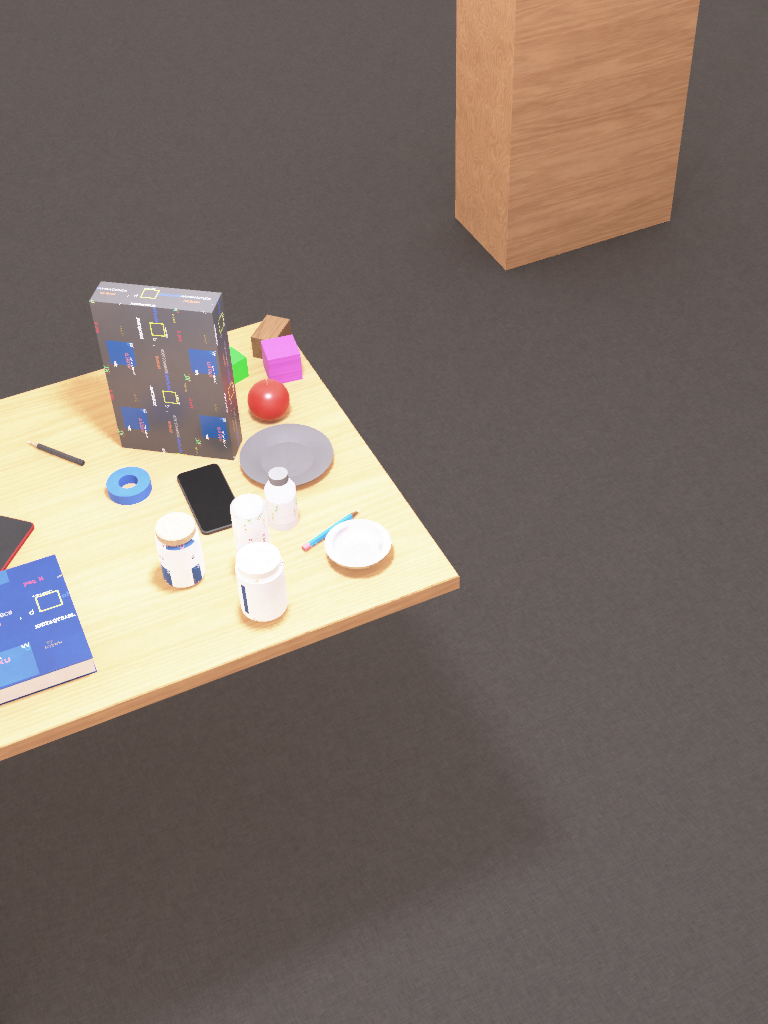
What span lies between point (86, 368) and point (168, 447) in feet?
4.76

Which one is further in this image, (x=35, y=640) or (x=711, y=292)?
(x=711, y=292)

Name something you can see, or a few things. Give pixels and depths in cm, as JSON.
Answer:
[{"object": "bowl", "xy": [357, 544], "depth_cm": 208.9}, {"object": "pencil", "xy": [58, 453], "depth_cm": 225.5}]

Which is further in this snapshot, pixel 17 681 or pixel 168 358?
pixel 168 358

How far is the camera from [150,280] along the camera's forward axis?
389.1 cm

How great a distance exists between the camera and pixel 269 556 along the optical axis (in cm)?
193.3

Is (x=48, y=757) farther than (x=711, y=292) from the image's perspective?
No

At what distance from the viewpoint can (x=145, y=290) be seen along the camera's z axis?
2.08 m

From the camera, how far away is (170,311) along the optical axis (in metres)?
2.04

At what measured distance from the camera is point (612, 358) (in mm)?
3566

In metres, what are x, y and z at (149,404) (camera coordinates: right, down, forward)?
(-0.382, -0.175, 2.190)

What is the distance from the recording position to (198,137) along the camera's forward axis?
14.678 feet

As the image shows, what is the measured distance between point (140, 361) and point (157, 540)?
12.51 inches

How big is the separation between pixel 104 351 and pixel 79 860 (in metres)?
1.01

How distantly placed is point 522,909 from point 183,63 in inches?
138.16

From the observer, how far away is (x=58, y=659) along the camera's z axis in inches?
75.05

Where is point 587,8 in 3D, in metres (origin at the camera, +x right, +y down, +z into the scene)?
(0.517, -1.279, 3.413)

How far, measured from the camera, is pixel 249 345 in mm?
2465
